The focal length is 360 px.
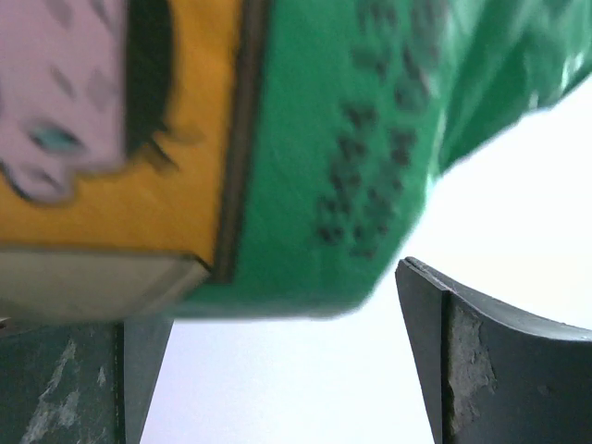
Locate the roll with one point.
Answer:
(351, 157)

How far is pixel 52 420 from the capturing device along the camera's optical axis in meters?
0.072

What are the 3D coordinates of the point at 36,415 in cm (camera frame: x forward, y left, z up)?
(6.8, 5.0, -3.7)

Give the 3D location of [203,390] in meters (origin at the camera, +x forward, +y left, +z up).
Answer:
(0.382, 0.105, -0.181)

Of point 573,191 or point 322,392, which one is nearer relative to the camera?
point 322,392

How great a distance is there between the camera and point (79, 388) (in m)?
0.078

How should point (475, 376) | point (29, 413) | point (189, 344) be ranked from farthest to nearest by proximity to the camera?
point (189, 344) → point (475, 376) → point (29, 413)

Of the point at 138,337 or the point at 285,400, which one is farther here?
the point at 285,400

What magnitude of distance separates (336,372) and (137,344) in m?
0.344

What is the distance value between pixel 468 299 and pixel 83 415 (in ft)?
0.321

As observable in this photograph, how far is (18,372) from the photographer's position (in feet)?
0.199

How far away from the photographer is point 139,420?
10.9 centimetres

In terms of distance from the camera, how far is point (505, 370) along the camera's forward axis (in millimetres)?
75

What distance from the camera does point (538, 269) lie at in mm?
438

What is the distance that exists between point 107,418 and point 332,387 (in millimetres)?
357

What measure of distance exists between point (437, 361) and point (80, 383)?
0.312ft

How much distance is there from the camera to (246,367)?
0.391 m

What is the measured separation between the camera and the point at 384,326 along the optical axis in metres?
0.425
